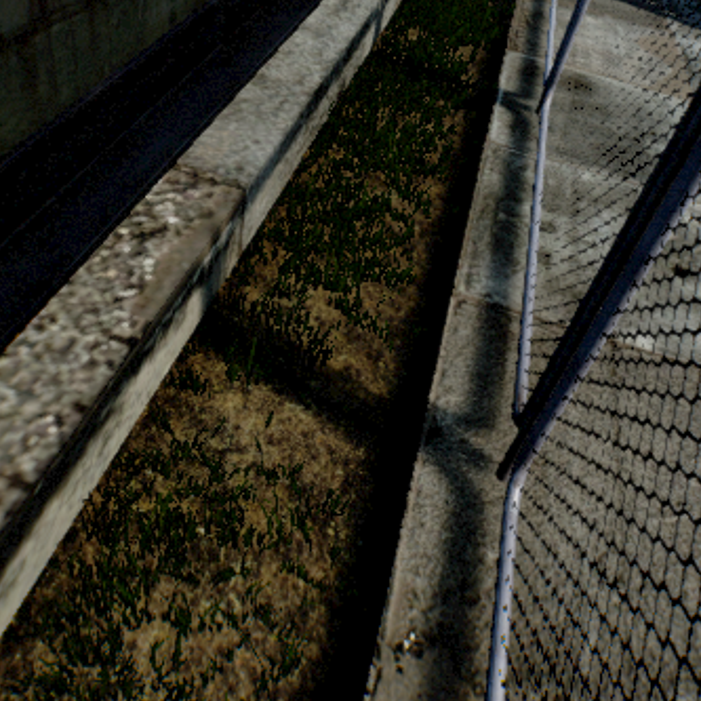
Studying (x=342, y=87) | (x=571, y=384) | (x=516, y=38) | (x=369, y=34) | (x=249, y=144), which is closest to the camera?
(x=571, y=384)

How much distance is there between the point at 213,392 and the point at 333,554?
102 centimetres

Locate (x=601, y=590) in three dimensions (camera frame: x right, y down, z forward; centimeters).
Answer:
(106, 98, 303)

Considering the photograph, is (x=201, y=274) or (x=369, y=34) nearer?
(x=201, y=274)

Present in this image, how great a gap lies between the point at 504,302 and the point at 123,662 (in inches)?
103

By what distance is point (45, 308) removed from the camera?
9.36 feet

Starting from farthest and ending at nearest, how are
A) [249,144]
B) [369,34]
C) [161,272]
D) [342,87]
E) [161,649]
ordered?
[369,34] → [342,87] → [249,144] → [161,272] → [161,649]

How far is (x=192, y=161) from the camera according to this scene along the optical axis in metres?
3.65

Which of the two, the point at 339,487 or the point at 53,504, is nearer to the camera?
the point at 53,504

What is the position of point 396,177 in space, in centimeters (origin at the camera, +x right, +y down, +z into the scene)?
(34, -128, 477)

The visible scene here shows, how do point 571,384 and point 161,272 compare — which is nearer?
point 571,384

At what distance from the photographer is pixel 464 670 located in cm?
275

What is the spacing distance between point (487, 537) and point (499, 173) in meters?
2.92

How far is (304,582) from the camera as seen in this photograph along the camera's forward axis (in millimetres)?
3045

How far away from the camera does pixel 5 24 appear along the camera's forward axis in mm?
2494

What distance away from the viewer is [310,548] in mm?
2987

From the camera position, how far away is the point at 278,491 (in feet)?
10.7

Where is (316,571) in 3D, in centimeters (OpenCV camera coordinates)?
(-14, 90, 308)

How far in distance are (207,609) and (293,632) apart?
1.22 feet

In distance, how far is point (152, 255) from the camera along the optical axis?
3143 millimetres

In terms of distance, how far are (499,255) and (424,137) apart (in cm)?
148

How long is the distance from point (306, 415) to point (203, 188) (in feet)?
4.28

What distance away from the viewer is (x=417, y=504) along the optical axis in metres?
3.14
